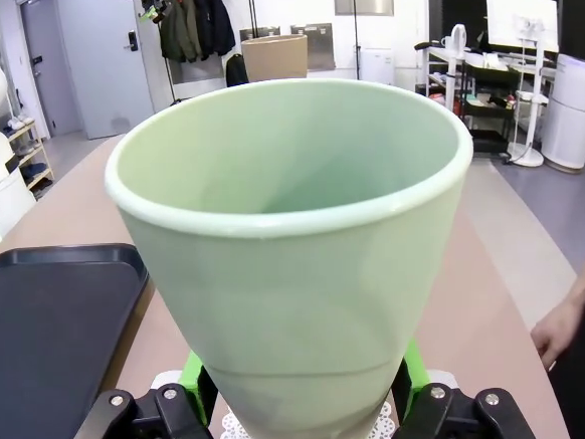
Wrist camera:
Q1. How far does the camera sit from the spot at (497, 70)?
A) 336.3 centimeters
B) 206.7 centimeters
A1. B)

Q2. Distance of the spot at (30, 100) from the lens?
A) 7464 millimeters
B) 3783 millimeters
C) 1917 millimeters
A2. B)

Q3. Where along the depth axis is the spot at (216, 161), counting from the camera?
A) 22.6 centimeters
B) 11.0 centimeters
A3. B)

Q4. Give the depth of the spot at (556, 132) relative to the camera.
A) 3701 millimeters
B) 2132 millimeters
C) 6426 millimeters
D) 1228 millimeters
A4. B)

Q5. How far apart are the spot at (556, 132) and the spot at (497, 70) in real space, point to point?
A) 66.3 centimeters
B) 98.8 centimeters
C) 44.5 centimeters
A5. A)

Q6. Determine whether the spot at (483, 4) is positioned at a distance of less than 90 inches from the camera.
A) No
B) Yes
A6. A)

